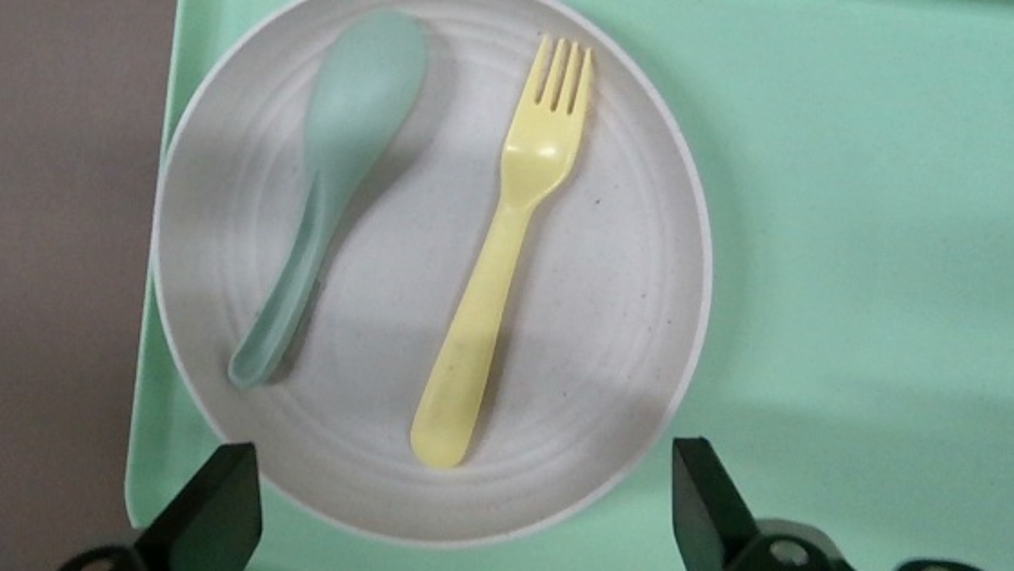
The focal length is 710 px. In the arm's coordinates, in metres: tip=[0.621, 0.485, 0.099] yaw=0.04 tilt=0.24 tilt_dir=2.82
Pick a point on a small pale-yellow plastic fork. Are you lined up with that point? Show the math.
Small pale-yellow plastic fork: at (542, 139)
Where the gripper would land: (537, 354)
Gap right in the image ≈ 0.005 m
Gap up in the image ≈ 0.076 m
Image right, in the arm's axes = (cos(yaw), sin(yaw)) = (cos(0.04), sin(0.04)) = (0.999, 0.040)
Image up, in the arm's axes = (-sin(yaw), cos(yaw)) = (-0.040, 0.999)
Move = gap right * image right + gap up * image up = 0.005 * (0.999, 0.040) + 0.076 * (-0.040, 0.999) = (0.002, 0.076) m
Target = tip + move = (0.621, 0.485) + (0.002, 0.076) = (0.623, 0.561) m
Length of the move = sqrt(0.002^2 + 0.076^2) = 0.076 m
Lined up (within 0.02 m)? 0.076 >= 0.02, so no
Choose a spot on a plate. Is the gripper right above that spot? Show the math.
Plate: at (604, 328)
Where the gripper would land: (537, 354)
Gap right in the image ≈ 0.024 m
Gap up in the image ≈ 0.010 m
Image right, in the arm's axes = (cos(yaw), sin(yaw)) = (cos(0.04), sin(0.04)) = (0.999, 0.040)
Image up, in the arm's axes = (-sin(yaw), cos(yaw)) = (-0.040, 0.999)
Move = gap right * image right + gap up * image up = 0.024 * (0.999, 0.040) + 0.010 * (-0.040, 0.999) = (0.024, 0.011) m
Target = tip + move = (0.621, 0.485) + (0.024, 0.011) = (0.645, 0.496) m
Length of the move = sqrt(0.024^2 + 0.011^2) = 0.026 m
Lined up (within 0.02 m)? 0.026 >= 0.02, so no
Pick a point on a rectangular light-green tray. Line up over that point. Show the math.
Rectangular light-green tray: at (885, 120)
Where the gripper would land: (537, 354)
Gap right in the image ≈ 0.117 m
Gap up in the image ≈ 0.080 m
Image right, in the arm's axes = (cos(yaw), sin(yaw)) = (cos(0.04), sin(0.04)) = (0.999, 0.040)
Image up, in the arm's axes = (-sin(yaw), cos(yaw)) = (-0.040, 0.999)
Move = gap right * image right + gap up * image up = 0.117 * (0.999, 0.040) + 0.080 * (-0.040, 0.999) = (0.114, 0.085) m
Target = tip + move = (0.621, 0.485) + (0.114, 0.085) = (0.735, 0.570) m
Length of the move = sqrt(0.114^2 + 0.085^2) = 0.142 m
Already lined up (within 0.02 m)? 0.142 >= 0.02, so no
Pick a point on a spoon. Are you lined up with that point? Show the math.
Spoon: at (369, 79)
Where the gripper would land: (537, 354)
Gap right in the image ≈ -0.050 m
Gap up in the image ≈ 0.096 m
Image right, in the arm's axes = (cos(yaw), sin(yaw)) = (cos(0.04), sin(0.04)) = (0.999, 0.040)
Image up, in the arm's axes = (-sin(yaw), cos(yaw)) = (-0.040, 0.999)
Move = gap right * image right + gap up * image up = -0.050 * (0.999, 0.040) + 0.096 * (-0.040, 0.999) = (-0.054, 0.094) m
Target = tip + move = (0.621, 0.485) + (-0.054, 0.094) = (0.567, 0.579) m
Length of the move = sqrt((-0.054)^2 + 0.094^2) = 0.108 m
Lined up (within 0.02 m)? 0.108 >= 0.02, so no
